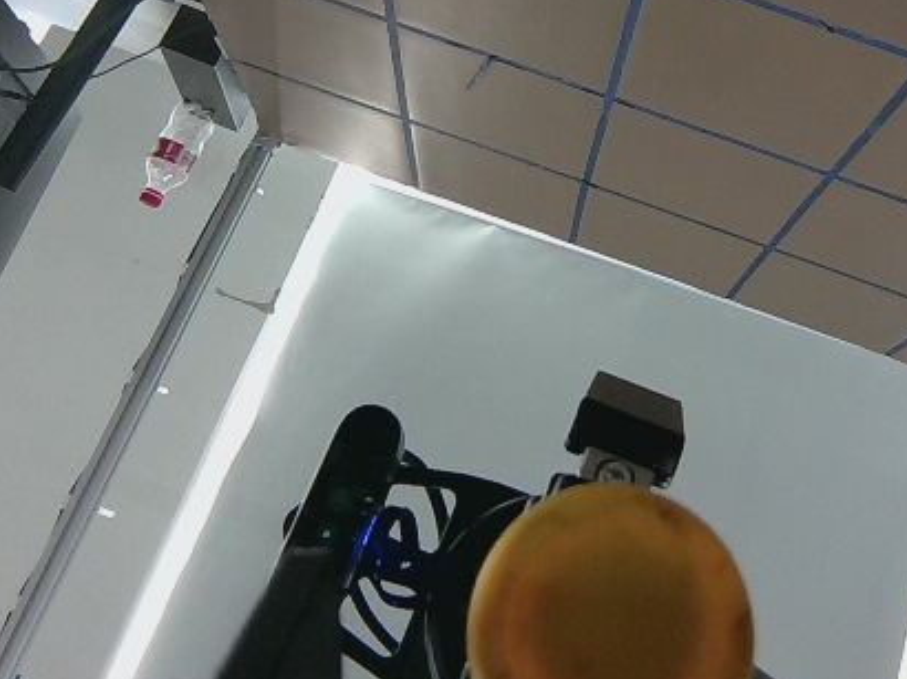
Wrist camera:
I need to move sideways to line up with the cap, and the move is 4mm to the left.
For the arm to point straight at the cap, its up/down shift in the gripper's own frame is 6mm down.
